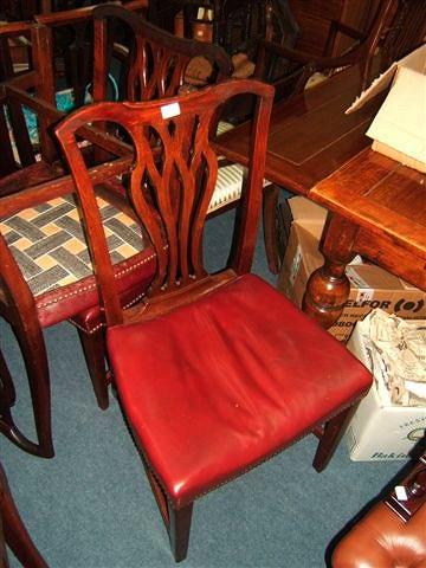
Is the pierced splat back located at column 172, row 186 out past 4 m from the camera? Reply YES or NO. NO
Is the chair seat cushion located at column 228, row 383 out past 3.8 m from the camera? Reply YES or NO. NO
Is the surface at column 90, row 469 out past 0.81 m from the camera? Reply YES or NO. YES
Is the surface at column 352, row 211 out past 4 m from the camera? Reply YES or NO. NO
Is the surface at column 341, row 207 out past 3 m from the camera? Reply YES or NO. NO
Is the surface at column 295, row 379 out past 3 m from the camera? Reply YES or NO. NO
